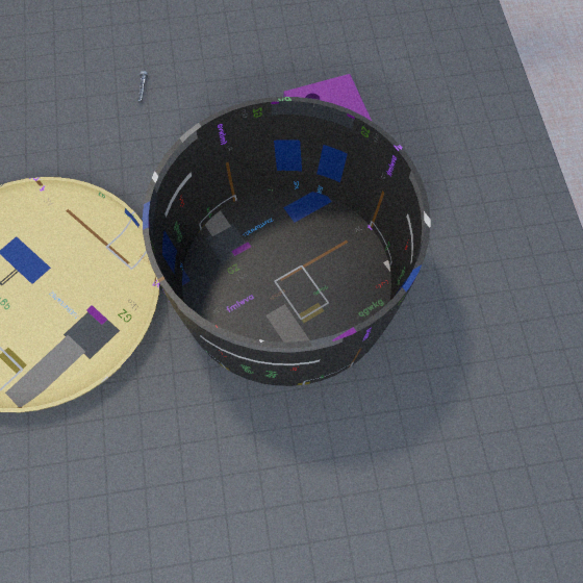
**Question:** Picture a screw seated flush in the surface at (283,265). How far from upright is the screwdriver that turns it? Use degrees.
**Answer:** 0°

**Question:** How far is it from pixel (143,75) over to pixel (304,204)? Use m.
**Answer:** 0.20m

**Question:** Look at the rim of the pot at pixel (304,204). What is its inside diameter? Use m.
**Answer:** 0.18m

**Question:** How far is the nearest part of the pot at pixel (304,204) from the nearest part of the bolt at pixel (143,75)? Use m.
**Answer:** 0.13m

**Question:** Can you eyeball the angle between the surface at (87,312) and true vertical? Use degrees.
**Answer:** 90°

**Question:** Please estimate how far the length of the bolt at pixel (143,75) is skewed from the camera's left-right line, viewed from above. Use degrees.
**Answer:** 88°

